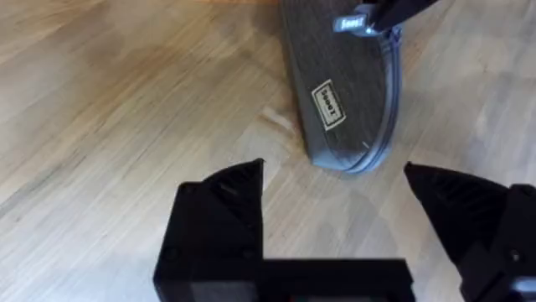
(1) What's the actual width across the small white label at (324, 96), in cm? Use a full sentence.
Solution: The width across the small white label at (324, 96) works out to 1.9 centimetres.
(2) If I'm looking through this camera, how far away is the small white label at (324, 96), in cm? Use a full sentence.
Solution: Relative to the camera, the small white label at (324, 96) sits at a depth of 25.7 centimetres.
